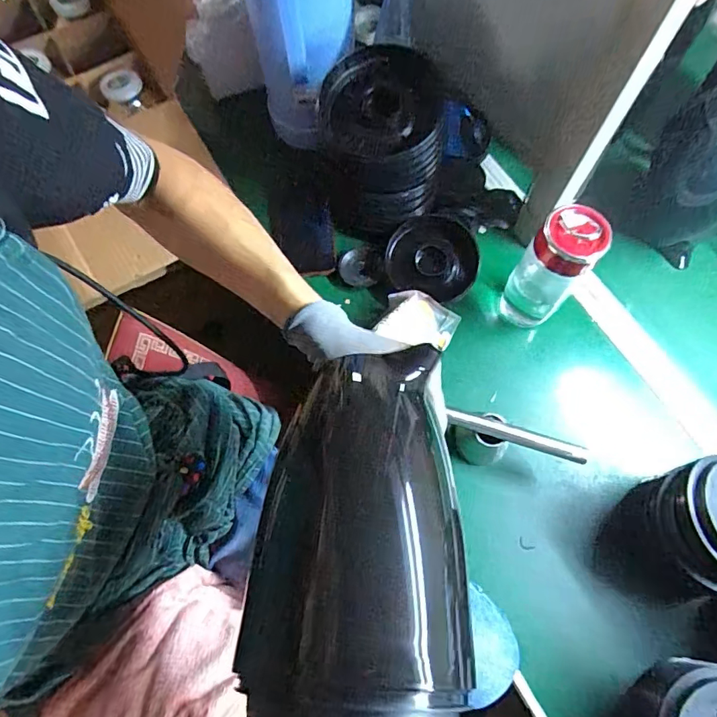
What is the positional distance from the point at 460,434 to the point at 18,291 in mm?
423

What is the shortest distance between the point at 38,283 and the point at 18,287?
0.02 meters

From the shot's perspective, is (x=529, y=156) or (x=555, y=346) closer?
(x=555, y=346)

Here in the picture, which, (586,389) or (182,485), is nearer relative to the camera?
(182,485)

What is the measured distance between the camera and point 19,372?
23.4 cm

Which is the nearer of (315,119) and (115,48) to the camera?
(315,119)

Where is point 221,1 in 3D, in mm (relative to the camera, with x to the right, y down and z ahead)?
(-171, -446, 590)

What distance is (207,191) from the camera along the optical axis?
37.8 cm

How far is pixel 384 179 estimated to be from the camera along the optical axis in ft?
1.99

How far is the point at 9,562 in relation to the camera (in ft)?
0.83

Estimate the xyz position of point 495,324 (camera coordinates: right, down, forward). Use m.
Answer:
(0.184, -0.046, 0.637)

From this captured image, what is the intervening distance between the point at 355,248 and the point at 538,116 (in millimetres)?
326

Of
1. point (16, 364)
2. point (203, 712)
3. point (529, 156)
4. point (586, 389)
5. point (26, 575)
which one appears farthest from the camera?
point (529, 156)

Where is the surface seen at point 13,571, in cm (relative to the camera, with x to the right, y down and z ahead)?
(-19.0, 11.7, 26.0)

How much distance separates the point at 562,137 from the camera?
0.69 metres

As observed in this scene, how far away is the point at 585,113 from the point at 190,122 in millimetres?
559

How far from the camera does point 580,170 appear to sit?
1.761 feet

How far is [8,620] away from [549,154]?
2.648ft

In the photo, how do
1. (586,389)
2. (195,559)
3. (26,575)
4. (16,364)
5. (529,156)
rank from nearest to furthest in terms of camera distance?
1. (16,364)
2. (26,575)
3. (195,559)
4. (586,389)
5. (529,156)

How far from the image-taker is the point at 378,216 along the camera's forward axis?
0.64 meters

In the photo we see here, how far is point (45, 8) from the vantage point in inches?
29.83

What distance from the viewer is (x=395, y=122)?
586mm

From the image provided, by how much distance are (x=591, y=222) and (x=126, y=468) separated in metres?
0.49
